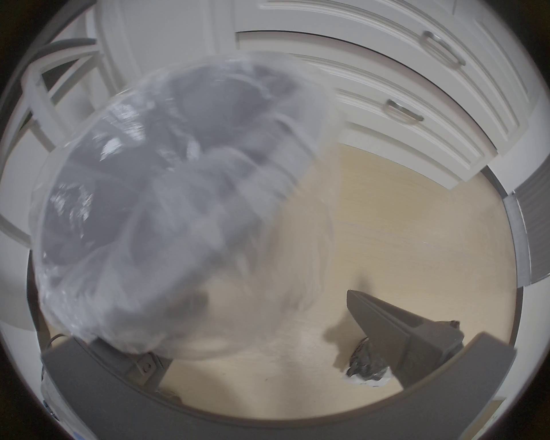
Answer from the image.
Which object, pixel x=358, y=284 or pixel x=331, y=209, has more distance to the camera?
Pixel x=331, y=209

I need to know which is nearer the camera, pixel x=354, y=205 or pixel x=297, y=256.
Pixel x=297, y=256

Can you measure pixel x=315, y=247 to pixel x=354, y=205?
13.9 cm

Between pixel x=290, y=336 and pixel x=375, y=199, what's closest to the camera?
Pixel x=290, y=336

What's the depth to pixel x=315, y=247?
27.4 cm

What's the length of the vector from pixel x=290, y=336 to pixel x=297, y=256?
14.2 cm

